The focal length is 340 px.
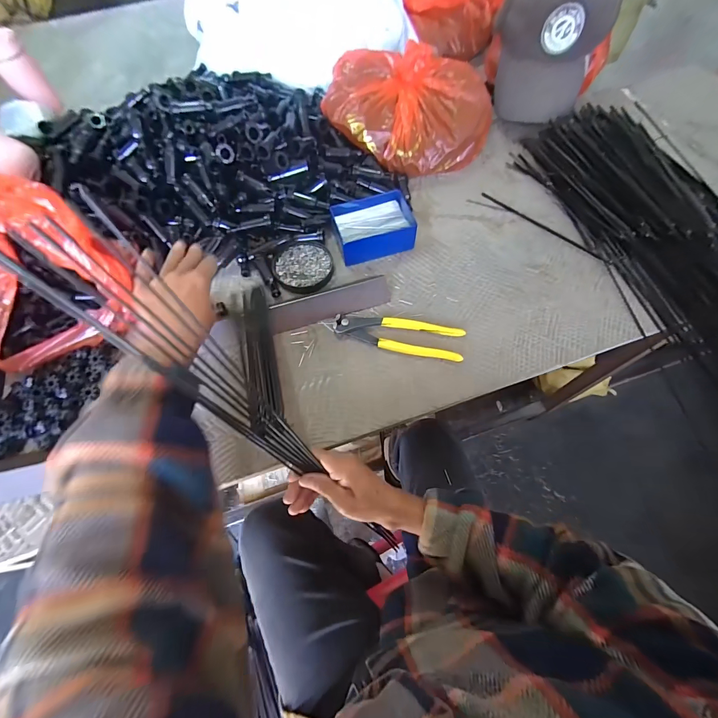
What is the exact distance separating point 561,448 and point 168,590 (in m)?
1.309

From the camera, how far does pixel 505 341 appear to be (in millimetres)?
434

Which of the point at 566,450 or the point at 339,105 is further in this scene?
the point at 566,450

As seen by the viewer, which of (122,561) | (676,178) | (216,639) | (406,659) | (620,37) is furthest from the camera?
(620,37)

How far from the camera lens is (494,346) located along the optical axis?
0.431 metres

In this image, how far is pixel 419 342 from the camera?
43.2 cm

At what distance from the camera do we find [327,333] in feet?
1.461

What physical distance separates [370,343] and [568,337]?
25.6 centimetres

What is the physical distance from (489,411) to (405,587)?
0.914 meters

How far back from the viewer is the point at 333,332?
44.3 centimetres

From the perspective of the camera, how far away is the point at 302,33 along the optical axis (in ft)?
1.948

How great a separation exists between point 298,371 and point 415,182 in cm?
39.6

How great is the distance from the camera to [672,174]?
499 millimetres

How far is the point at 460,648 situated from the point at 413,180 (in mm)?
629

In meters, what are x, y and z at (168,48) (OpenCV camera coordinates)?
(-0.455, -0.745, 0.805)

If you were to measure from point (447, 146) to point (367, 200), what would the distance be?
16.4 cm

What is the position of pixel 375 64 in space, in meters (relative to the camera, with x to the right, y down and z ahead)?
(0.025, -0.461, 0.526)

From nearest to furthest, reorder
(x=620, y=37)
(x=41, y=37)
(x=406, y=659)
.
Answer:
(x=406, y=659), (x=620, y=37), (x=41, y=37)

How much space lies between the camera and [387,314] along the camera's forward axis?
458mm

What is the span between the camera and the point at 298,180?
1.701 feet

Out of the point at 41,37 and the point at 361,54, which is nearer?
the point at 361,54

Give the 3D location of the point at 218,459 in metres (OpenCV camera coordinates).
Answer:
(-0.157, 0.113, 0.377)
